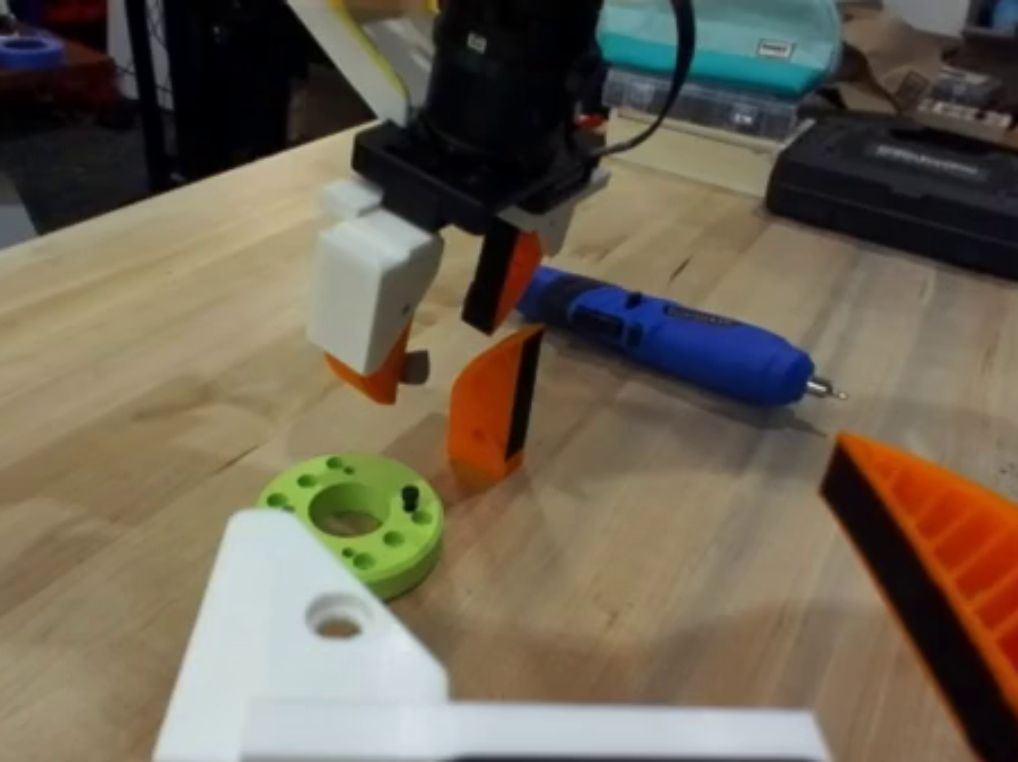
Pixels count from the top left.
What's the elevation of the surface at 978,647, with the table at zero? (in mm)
Relative to the table, the height of the surface at 978,647 is 217 mm.
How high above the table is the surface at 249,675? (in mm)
The surface at 249,675 is 221 mm above the table.
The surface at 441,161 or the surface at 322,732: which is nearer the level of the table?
Of the surface at 441,161 and the surface at 322,732, the surface at 441,161 is lower.
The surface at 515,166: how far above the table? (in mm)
Measured up from the table, the surface at 515,166 is at 181 mm.
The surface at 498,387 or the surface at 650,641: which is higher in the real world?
The one that's higher is the surface at 498,387.
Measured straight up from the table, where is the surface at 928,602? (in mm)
Measured up from the table, the surface at 928,602 is at 213 mm.
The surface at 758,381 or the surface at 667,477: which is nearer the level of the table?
The one that's lower is the surface at 667,477.
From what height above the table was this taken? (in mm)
The lens's height over the table is 290 mm.
